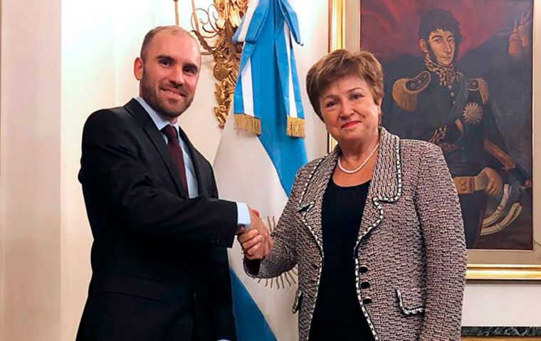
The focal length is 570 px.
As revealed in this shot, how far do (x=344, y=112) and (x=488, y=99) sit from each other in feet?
3.60

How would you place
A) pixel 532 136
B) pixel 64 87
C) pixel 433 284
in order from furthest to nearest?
pixel 532 136, pixel 64 87, pixel 433 284

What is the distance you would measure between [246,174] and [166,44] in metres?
0.71

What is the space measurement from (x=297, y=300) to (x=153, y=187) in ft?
1.73

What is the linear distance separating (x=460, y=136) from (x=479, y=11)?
55 centimetres

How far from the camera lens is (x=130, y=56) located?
2504 millimetres

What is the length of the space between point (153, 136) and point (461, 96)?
143 centimetres

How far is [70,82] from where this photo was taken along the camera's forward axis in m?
2.10

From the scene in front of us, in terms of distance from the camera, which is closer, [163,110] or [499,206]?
[163,110]

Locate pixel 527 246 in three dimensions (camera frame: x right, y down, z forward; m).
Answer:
(1.07, 0.32, 2.39)

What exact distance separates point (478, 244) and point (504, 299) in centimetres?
26

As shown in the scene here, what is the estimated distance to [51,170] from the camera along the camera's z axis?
2.05 metres

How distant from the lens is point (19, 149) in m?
2.09

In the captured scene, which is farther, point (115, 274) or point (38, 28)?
point (38, 28)

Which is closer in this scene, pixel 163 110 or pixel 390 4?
pixel 163 110

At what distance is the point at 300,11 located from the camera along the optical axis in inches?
98.7

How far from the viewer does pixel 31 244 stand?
206 cm

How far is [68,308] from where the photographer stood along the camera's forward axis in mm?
2078

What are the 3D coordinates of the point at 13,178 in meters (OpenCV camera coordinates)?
(-0.94, 0.03, 2.10)

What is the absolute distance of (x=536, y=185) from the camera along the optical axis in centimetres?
241

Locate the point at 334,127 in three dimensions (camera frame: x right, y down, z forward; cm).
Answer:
(18, -12, 165)

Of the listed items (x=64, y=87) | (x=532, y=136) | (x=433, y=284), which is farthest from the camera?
(x=532, y=136)

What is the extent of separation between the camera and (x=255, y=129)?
7.32ft
